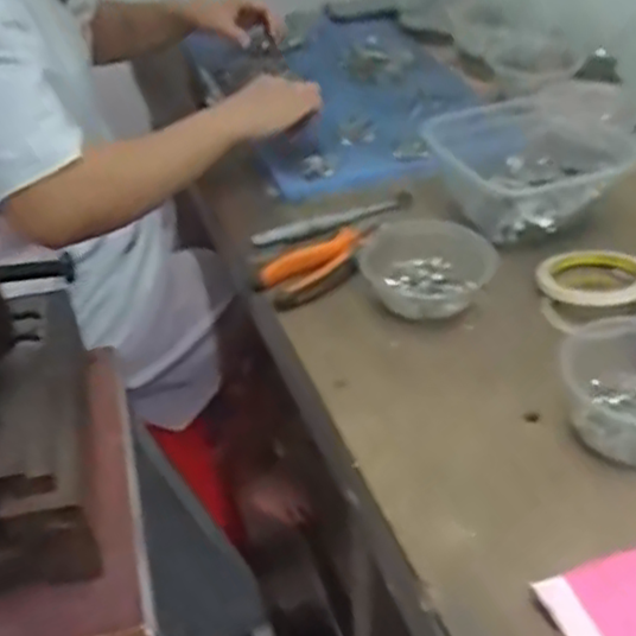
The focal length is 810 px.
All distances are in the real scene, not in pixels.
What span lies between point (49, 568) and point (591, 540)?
35.7cm

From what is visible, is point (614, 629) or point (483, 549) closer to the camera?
point (614, 629)

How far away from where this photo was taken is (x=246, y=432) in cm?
129.5

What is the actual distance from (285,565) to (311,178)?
0.69 m

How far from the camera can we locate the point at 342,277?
2.402ft

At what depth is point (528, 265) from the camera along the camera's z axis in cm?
75.0

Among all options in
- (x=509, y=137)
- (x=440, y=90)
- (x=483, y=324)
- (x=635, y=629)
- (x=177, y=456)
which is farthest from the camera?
(x=177, y=456)

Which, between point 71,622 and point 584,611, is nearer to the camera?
point 584,611

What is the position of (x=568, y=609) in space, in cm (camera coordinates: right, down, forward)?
(14.5, 16.9, 45.6)

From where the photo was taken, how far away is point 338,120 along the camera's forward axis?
993 millimetres

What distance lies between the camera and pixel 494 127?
888 millimetres

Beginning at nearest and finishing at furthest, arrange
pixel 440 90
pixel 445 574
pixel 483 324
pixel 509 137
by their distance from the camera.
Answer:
pixel 445 574 < pixel 483 324 < pixel 509 137 < pixel 440 90

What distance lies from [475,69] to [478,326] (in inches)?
20.63

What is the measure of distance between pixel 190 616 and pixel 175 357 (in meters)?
0.32

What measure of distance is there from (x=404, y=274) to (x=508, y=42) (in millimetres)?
563

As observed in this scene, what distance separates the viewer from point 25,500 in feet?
1.67

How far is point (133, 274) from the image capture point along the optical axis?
98.7cm

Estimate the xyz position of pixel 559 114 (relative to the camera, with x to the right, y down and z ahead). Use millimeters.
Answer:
(270, -227, 913)

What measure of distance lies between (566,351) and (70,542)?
36.9 centimetres

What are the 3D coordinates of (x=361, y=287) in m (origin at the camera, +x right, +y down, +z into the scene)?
(0.039, -0.027, 0.730)

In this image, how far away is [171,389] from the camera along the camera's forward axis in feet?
3.38

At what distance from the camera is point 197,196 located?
885mm
